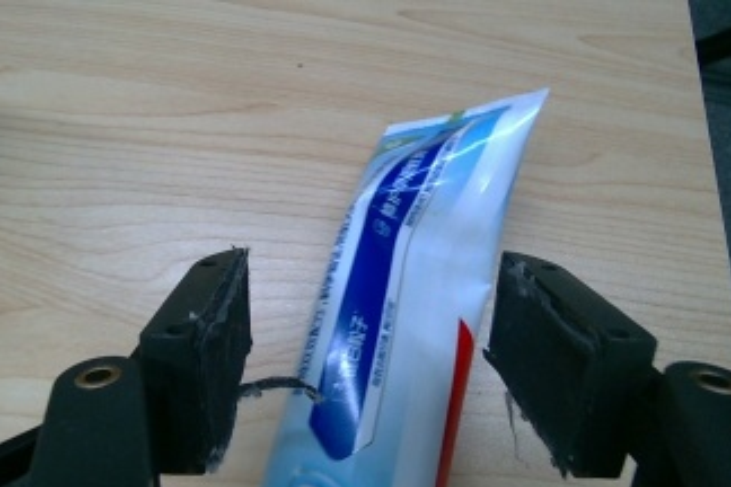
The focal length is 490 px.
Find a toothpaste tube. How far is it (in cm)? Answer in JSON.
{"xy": [357, 474], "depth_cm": 10.1}
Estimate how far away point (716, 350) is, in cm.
14.4
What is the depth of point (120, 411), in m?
0.062
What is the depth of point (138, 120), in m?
0.187
